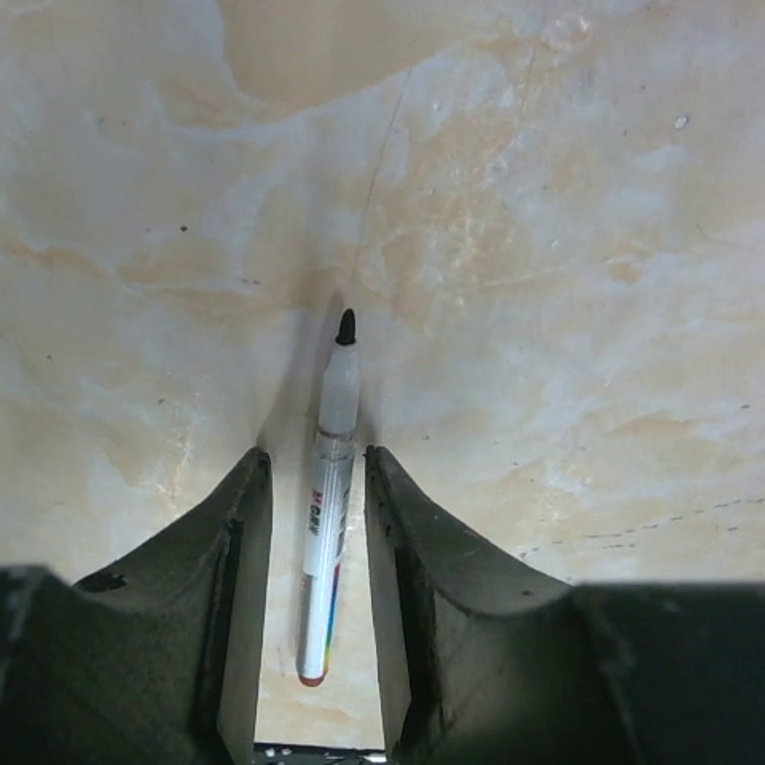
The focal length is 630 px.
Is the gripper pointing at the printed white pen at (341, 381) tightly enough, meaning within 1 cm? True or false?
False
